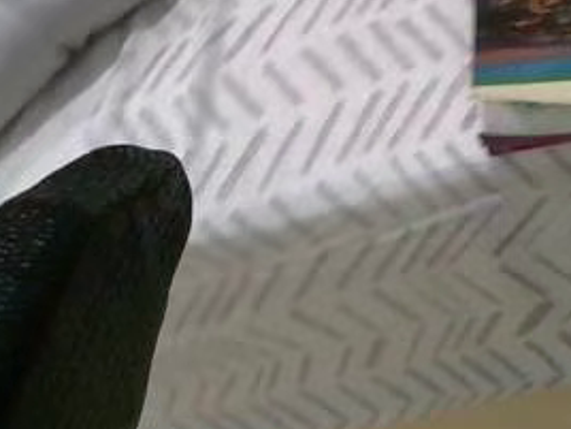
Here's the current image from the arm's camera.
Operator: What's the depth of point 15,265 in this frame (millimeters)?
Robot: About 73 millimeters.
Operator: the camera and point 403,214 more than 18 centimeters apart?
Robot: Yes.
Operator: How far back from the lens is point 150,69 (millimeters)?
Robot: About 432 millimeters.
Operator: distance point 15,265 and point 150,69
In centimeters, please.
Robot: About 37 centimeters.
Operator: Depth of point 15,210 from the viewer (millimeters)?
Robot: About 82 millimeters.
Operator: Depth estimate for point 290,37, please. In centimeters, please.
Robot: About 40 centimeters.
